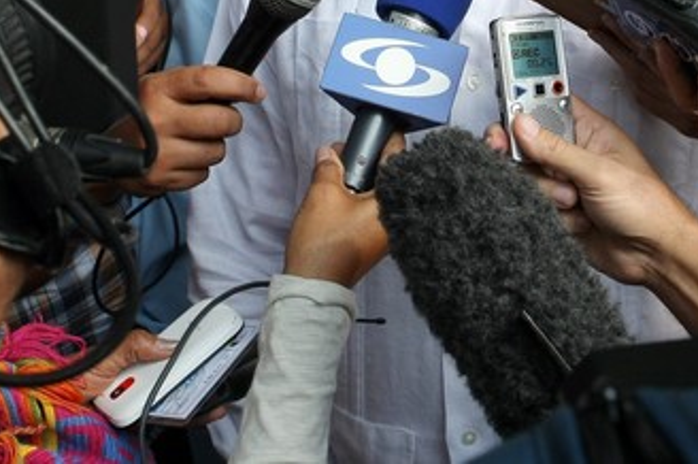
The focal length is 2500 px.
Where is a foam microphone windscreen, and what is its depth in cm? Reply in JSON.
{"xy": [492, 273], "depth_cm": 144.0}
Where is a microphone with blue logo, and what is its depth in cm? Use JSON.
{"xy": [403, 50], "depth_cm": 168.2}
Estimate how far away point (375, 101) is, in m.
1.65
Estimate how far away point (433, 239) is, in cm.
146.2
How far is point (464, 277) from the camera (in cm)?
144.3
